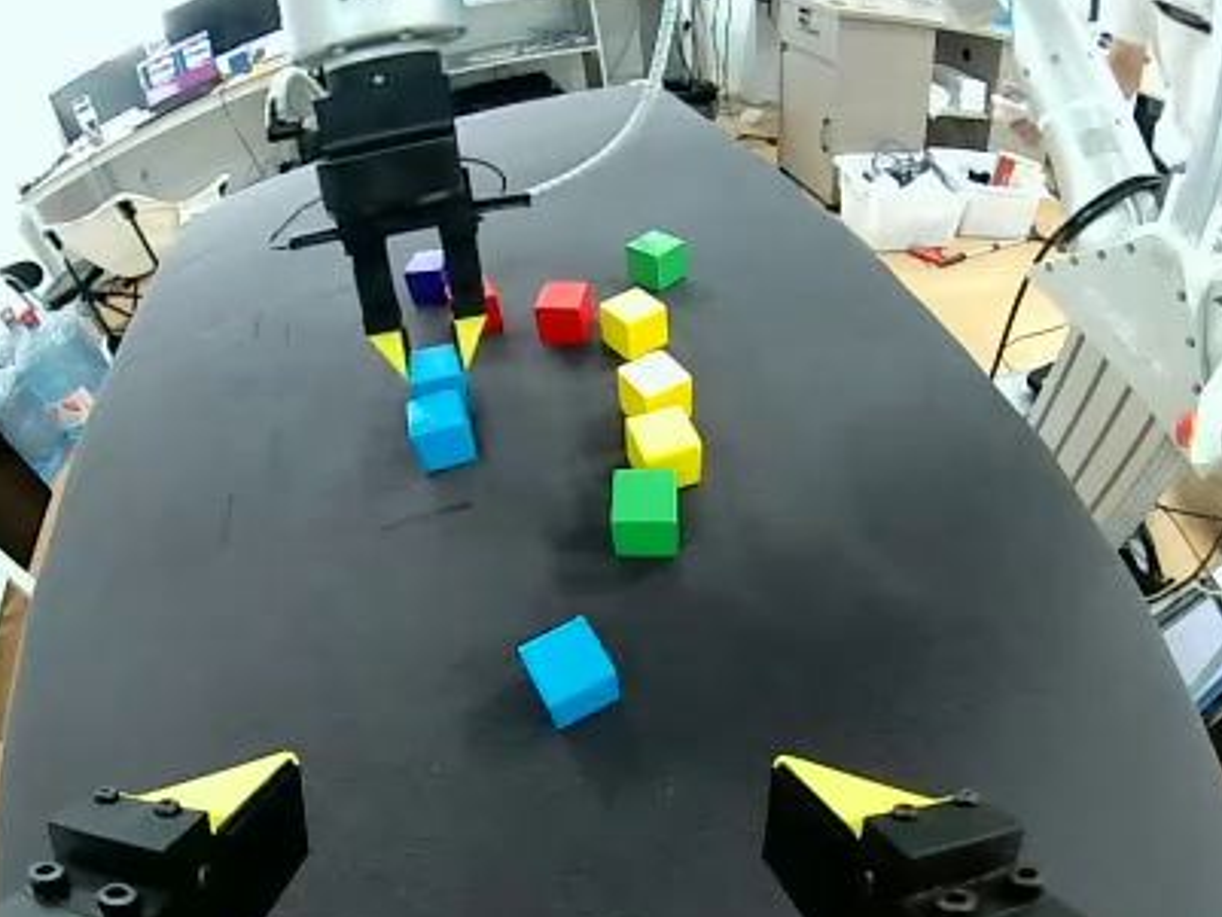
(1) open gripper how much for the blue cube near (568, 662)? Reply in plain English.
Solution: Edge to edge, the blue cube near (568, 662) spans 3.1 cm.
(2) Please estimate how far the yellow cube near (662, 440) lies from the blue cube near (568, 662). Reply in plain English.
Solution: A straight line from the yellow cube near (662, 440) to the blue cube near (568, 662) would be 12.2 cm long.
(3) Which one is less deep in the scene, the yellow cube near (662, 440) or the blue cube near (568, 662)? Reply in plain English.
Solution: Comparing the yellow cube near (662, 440) with the blue cube near (568, 662), the nearer to the camera is the blue cube.
